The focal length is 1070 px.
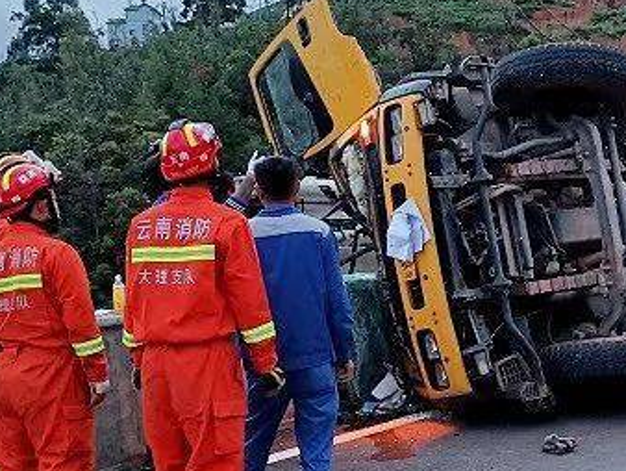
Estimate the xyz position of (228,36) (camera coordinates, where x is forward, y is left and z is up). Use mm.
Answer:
(19952, 1511, 3647)

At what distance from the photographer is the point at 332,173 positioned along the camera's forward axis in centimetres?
646

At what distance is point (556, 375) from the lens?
5463 millimetres

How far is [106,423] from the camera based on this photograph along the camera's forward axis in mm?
5526

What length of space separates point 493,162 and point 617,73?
863mm

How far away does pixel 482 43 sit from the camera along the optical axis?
92.7ft

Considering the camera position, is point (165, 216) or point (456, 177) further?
point (456, 177)

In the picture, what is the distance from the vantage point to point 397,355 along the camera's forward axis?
5844 millimetres

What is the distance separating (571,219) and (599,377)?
2.99ft

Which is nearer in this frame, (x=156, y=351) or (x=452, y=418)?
(x=156, y=351)

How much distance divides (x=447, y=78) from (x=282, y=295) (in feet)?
7.63

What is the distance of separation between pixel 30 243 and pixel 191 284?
759 mm

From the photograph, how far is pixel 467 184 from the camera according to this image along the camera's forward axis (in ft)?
17.9

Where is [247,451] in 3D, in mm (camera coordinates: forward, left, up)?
(4042, 235, -794)

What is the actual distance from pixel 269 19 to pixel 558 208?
1645 cm

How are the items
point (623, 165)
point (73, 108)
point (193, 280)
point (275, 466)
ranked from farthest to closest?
point (73, 108) → point (623, 165) → point (275, 466) → point (193, 280)

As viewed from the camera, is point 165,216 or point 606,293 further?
point 606,293

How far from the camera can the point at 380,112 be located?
5658 mm

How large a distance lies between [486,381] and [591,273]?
32.0 inches

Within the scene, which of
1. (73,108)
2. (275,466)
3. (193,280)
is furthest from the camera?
(73,108)

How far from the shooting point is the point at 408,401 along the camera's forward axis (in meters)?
6.46

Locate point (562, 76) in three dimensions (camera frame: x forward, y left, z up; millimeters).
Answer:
(5572, -1320, 844)

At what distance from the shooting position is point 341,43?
6.21 meters
